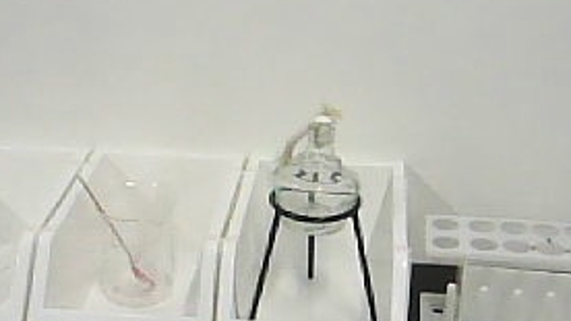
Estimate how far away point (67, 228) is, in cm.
89.8
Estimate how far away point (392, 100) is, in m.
0.97
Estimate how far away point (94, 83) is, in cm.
100.1
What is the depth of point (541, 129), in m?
0.97
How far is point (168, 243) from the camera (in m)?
1.01
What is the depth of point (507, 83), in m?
0.95
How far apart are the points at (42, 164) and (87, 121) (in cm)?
6.5
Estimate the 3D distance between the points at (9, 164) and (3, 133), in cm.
3.3
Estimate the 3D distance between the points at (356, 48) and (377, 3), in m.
0.05
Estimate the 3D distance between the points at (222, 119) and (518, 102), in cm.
28.5
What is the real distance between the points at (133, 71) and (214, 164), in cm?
12.1
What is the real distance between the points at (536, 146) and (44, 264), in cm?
47.0
